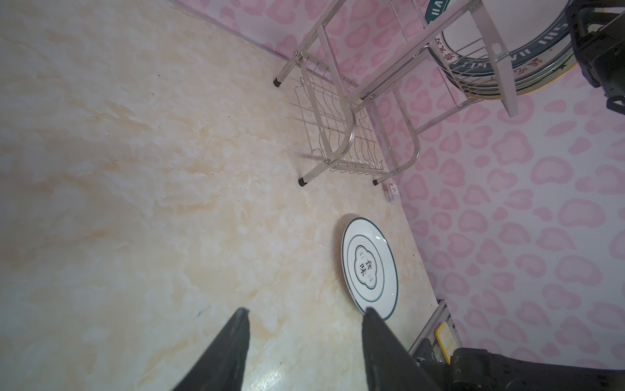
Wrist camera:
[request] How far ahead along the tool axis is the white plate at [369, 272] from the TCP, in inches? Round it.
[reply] 12 in
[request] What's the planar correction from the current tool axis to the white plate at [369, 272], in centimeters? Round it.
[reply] 15 cm right, then 27 cm down
